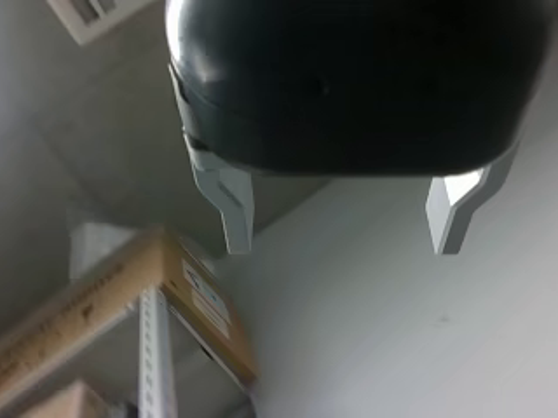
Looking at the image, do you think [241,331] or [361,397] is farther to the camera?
[241,331]

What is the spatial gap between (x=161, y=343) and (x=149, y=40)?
4.074ft

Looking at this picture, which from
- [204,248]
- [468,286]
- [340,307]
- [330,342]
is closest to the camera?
[468,286]

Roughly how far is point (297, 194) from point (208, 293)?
2.967ft

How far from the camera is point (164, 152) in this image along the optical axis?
81.47 inches

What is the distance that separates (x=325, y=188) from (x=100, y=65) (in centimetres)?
103.2

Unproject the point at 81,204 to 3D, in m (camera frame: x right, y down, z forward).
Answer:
(-0.746, -0.015, 2.045)

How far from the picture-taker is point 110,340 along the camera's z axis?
50.81 inches

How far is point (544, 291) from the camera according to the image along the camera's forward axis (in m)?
1.184

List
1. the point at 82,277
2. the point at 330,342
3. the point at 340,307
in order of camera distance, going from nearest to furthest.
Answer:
the point at 330,342 < the point at 340,307 < the point at 82,277

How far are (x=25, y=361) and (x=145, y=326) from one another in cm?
50.1

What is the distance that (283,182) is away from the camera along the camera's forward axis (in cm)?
237.9

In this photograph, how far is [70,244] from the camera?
2.072 meters

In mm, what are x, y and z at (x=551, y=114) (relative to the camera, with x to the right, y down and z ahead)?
(938, -327, 1800)

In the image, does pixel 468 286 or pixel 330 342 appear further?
pixel 330 342

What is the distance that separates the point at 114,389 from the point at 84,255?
67.6cm

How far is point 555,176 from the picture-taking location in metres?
1.504

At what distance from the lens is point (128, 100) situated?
197.2cm

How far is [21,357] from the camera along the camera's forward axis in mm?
1469

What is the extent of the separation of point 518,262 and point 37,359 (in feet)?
4.104

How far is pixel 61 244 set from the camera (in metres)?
2.073

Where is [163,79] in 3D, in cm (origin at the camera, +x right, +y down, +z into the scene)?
(-42.3, -47.5, 198.0)
